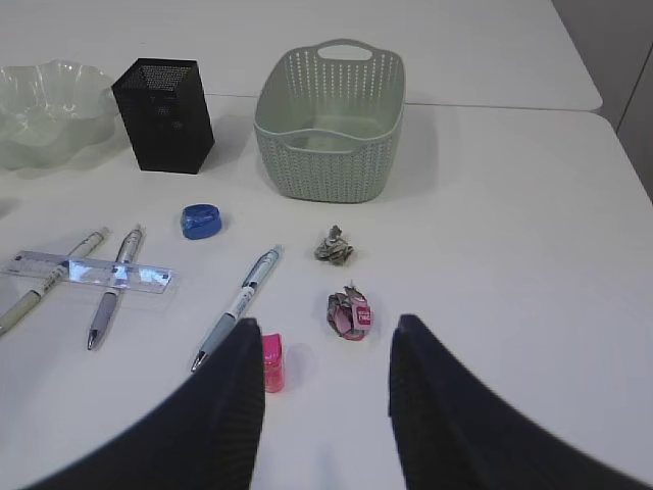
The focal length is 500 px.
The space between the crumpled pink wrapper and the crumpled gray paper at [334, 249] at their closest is 5 centimeters.
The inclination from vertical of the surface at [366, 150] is 12 degrees.
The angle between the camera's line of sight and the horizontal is 45 degrees.
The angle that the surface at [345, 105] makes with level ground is 81 degrees.
